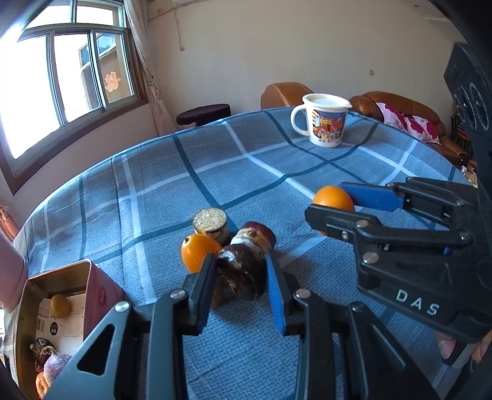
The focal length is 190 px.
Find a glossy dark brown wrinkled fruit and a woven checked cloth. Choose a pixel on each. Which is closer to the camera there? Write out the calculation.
Glossy dark brown wrinkled fruit: at (245, 274), depth ≈ 10.7 cm
Woven checked cloth: at (125, 214), depth ≈ 23.3 cm
Compare the depths: 10.7 < 23.3
Closer: glossy dark brown wrinkled fruit
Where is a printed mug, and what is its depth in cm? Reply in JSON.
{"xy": [325, 110], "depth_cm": 27.9}
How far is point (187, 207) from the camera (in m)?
0.239
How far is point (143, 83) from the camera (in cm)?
158.2
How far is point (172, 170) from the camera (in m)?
0.292
